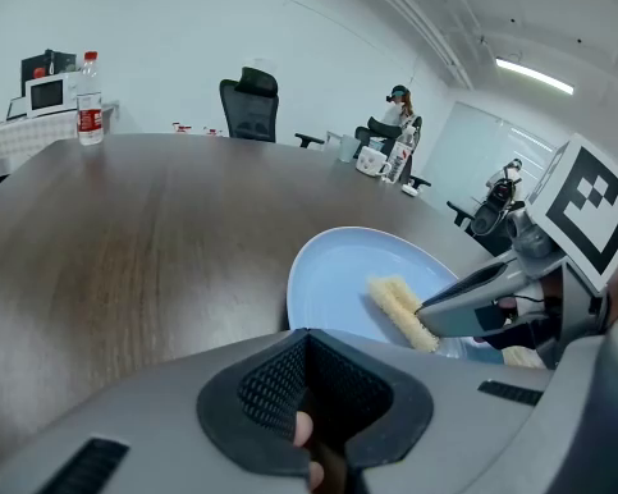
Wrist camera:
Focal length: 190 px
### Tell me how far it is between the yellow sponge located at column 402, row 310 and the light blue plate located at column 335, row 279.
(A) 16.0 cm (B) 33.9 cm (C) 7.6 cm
C

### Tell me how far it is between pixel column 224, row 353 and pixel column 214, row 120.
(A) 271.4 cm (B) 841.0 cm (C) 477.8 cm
A

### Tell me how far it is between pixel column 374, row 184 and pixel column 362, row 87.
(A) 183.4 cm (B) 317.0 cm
B

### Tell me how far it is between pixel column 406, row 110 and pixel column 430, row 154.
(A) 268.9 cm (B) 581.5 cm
A

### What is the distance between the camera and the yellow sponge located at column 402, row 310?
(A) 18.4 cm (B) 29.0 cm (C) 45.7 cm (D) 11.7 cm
A

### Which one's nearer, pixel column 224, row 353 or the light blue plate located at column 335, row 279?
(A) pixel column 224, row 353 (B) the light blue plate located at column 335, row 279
A

